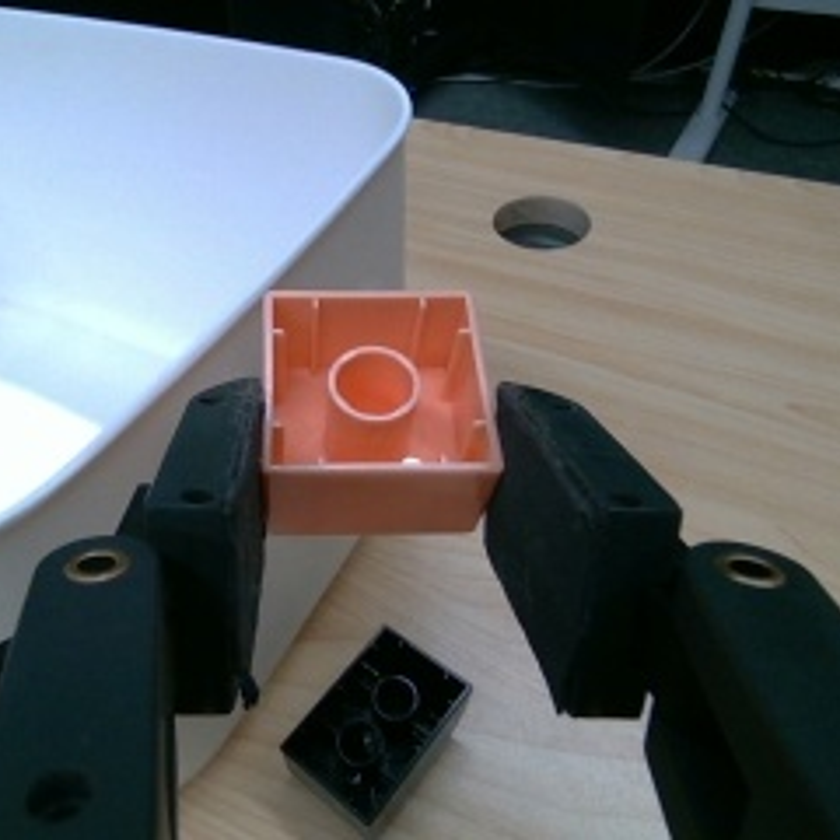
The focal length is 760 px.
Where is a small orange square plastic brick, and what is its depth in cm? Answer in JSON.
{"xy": [393, 428], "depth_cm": 10.4}
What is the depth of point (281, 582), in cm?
21.1
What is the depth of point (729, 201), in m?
0.395
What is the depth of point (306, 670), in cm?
24.7
